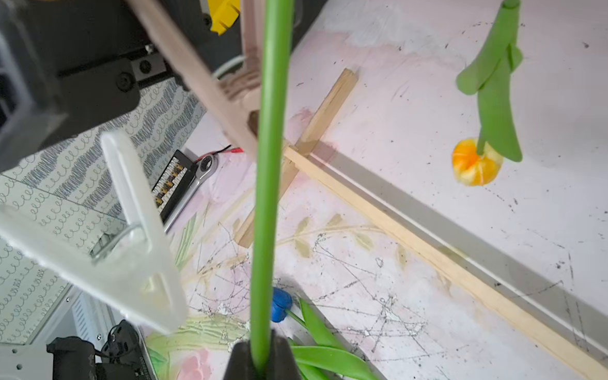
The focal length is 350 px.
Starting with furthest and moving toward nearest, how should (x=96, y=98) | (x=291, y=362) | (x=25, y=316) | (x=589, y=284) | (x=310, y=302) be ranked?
1. (x=25, y=316)
2. (x=310, y=302)
3. (x=589, y=284)
4. (x=96, y=98)
5. (x=291, y=362)

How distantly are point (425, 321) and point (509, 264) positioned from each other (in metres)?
0.087

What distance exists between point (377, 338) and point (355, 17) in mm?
421

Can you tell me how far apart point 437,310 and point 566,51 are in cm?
27.1

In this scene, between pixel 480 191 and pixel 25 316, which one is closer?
pixel 480 191

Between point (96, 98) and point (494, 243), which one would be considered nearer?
point (96, 98)

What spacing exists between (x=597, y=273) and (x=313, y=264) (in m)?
0.249

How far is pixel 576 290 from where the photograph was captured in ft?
1.035

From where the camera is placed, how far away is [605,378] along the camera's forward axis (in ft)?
0.845

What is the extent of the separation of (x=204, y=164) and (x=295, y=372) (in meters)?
0.543

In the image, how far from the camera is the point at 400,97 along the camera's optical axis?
45.1 centimetres

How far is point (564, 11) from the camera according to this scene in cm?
39.0

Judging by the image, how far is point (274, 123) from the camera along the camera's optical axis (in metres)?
0.062

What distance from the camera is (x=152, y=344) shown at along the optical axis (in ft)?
1.691

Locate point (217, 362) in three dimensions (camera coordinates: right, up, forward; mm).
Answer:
(-115, -205, 453)

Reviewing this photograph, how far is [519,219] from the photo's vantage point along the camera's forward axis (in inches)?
13.74

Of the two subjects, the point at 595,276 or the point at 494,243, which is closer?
the point at 595,276

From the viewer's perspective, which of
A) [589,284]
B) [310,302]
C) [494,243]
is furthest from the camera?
[310,302]

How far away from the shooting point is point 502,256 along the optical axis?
346 mm

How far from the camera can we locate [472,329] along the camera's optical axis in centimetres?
33.8

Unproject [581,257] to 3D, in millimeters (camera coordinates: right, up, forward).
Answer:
(219, -49, 320)

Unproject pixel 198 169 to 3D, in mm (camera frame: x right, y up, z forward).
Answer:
(-189, 36, 592)

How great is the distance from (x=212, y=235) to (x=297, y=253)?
158mm
